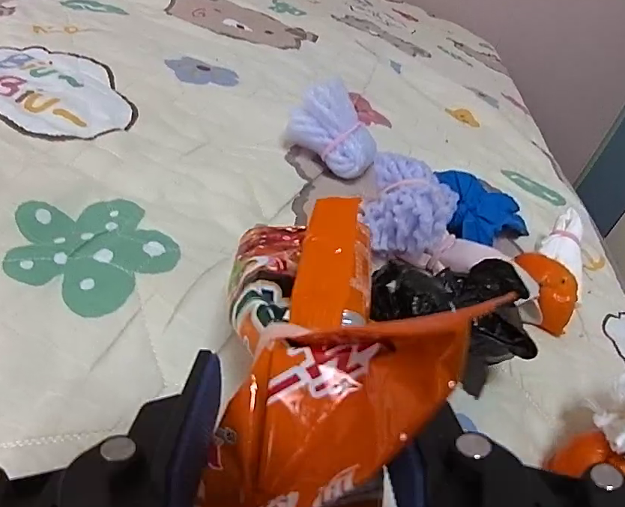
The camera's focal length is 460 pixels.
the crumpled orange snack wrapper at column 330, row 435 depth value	0.085 m
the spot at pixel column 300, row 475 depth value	0.083 m
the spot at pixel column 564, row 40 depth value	1.436 m
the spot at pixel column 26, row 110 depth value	0.277 m
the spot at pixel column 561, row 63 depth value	1.495 m
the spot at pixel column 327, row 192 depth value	0.341 m
